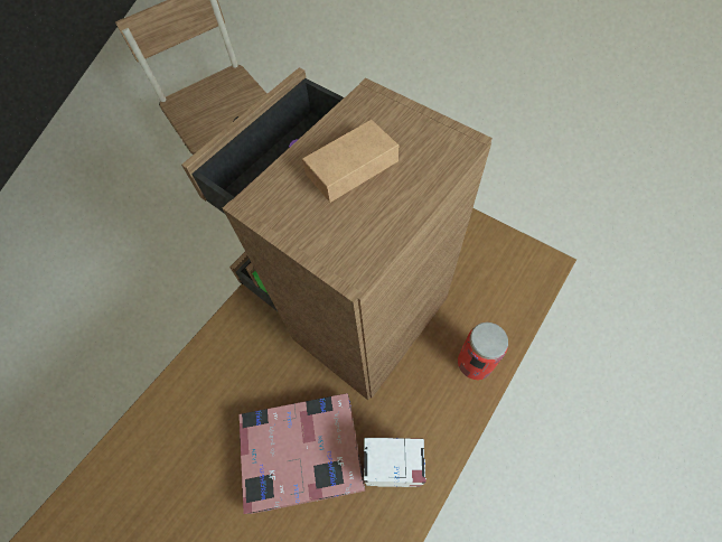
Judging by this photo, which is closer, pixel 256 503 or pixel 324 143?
pixel 324 143

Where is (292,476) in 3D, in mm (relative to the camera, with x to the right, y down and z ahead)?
(-118, 351, 786)

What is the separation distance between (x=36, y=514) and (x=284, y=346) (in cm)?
53.6

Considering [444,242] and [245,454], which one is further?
[245,454]

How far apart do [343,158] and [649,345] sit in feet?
6.054

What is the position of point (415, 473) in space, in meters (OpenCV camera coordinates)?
(0.082, 0.303, 0.697)

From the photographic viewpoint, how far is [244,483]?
2.574ft

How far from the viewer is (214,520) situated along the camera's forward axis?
0.818 metres

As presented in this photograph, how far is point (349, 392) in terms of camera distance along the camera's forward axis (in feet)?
2.986

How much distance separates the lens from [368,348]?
0.636m

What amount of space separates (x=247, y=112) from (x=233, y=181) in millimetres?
106

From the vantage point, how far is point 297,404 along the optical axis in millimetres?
840

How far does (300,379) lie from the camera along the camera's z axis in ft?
3.039

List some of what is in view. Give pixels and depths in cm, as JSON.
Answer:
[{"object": "jar", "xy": [483, 351], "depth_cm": 78.6}, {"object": "box", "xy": [394, 461], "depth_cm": 70.5}]

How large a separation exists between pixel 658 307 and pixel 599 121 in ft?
3.560

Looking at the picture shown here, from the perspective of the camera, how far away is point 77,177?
2431mm

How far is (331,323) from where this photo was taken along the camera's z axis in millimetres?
607
